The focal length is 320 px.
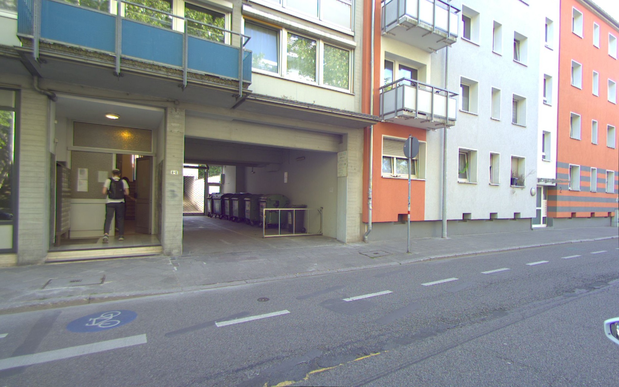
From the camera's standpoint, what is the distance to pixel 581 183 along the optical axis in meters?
18.5

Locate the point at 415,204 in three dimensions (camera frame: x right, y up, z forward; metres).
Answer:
(3.75, -0.32, 11.45)

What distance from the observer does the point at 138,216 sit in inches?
393

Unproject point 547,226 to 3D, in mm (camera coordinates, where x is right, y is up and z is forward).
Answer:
(12119, -1534, 16351)

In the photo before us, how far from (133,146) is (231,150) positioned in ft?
15.0

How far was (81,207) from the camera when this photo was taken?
8.64 meters

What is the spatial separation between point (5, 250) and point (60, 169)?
2.92 m

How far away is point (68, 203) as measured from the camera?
27.8 feet

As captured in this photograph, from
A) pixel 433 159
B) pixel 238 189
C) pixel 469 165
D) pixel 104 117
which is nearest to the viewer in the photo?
pixel 104 117

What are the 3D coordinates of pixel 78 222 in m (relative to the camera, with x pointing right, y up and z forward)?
(-6.35, -0.70, 8.61)

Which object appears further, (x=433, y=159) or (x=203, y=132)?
(x=433, y=159)

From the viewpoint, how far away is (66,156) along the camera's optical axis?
332 inches

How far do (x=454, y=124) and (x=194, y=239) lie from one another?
1039 centimetres

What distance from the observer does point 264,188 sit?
1634 centimetres

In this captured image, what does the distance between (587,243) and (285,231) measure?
35.9 ft

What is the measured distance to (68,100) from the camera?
7.00 metres

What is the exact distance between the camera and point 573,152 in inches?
705

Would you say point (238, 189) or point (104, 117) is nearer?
point (104, 117)

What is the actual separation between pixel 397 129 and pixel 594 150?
1647cm

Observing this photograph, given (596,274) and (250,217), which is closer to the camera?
(596,274)

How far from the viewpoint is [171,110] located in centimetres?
742

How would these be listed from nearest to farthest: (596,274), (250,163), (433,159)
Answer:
(596,274) → (433,159) → (250,163)

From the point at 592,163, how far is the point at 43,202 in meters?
25.9
